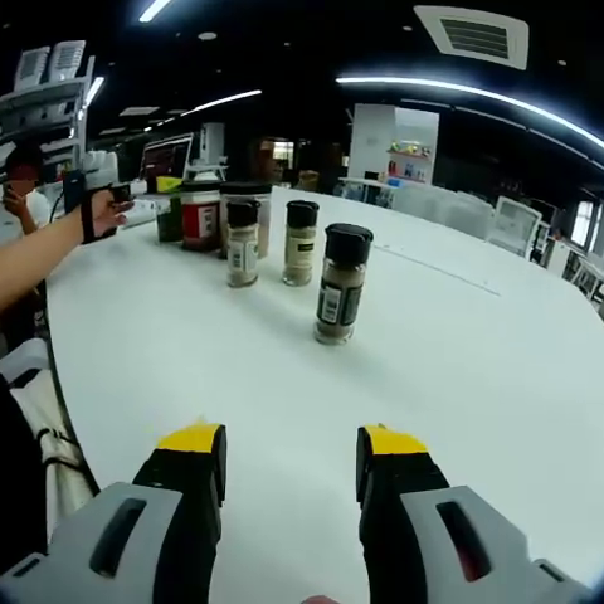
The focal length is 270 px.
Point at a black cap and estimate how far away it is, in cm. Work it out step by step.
Pixel: (349, 244)
Edges: (327, 242), (369, 248)
Apparent size = sqrt((369 - 327)^2 + (248 - 242)^2) = 42 px
Real size ≈ 3.4 cm
Depth = focal length * real size / apparent size = 270 * 3.4 / 42 = 21.9 cm
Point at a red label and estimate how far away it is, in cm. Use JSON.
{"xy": [200, 217], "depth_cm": 41.0}
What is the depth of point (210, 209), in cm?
41.1
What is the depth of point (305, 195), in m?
1.11
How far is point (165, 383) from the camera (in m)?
0.19
